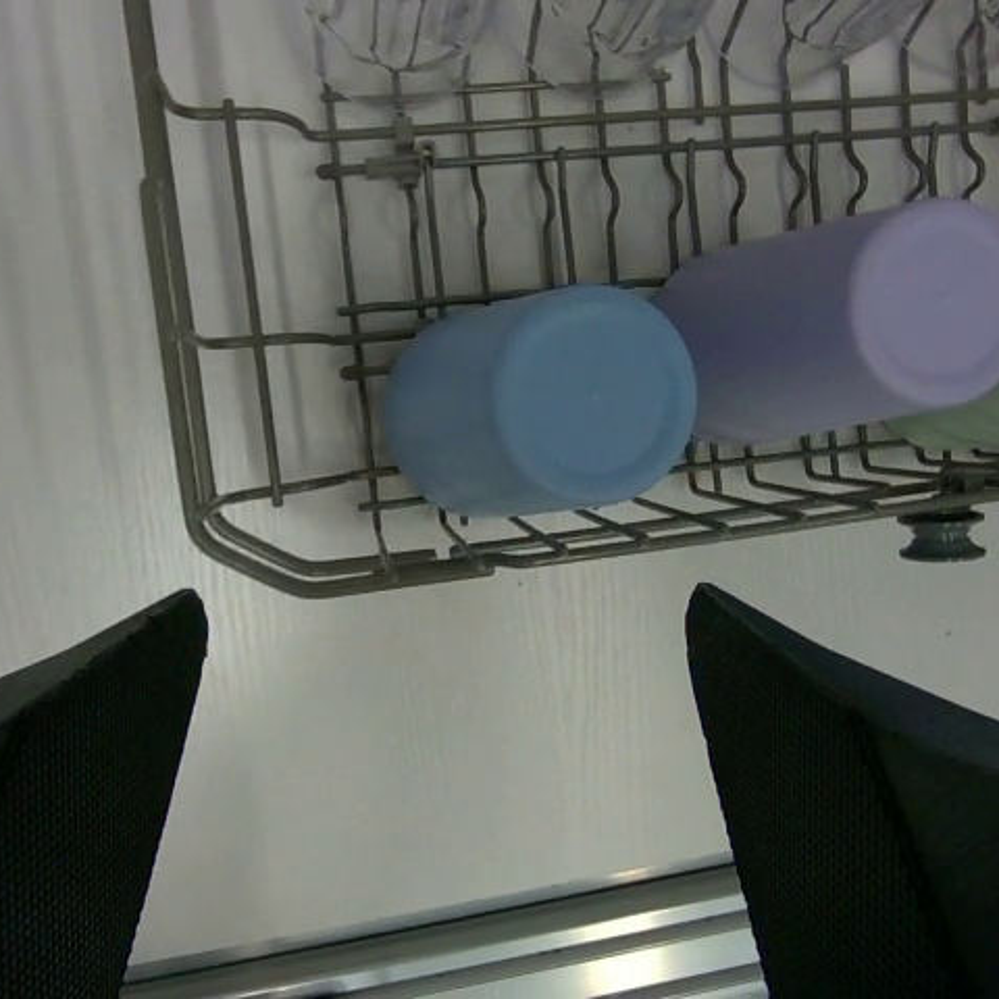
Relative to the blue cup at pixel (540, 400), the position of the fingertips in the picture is lower.
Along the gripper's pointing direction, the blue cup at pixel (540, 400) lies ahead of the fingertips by 3 inches.
